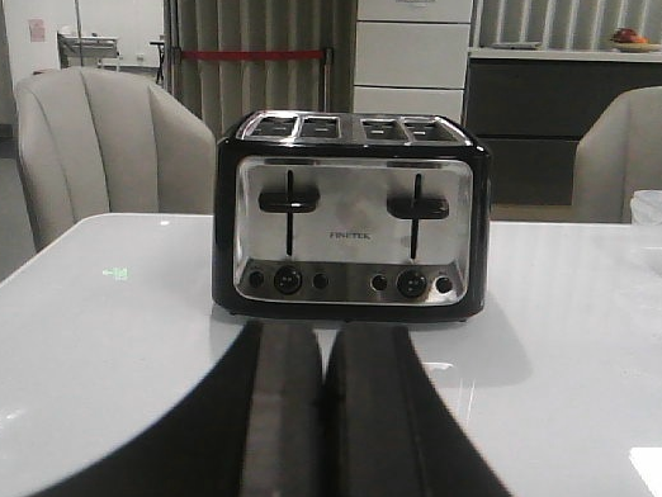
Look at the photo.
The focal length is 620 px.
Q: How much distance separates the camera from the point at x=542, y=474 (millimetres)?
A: approx. 408 mm
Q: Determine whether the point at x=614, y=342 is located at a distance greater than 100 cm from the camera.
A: nope
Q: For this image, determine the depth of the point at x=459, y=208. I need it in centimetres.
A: approx. 56.2 cm
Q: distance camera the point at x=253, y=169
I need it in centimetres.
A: approx. 55.3 cm
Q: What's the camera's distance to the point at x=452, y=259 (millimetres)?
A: approx. 580 mm
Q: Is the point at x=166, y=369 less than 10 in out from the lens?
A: nope
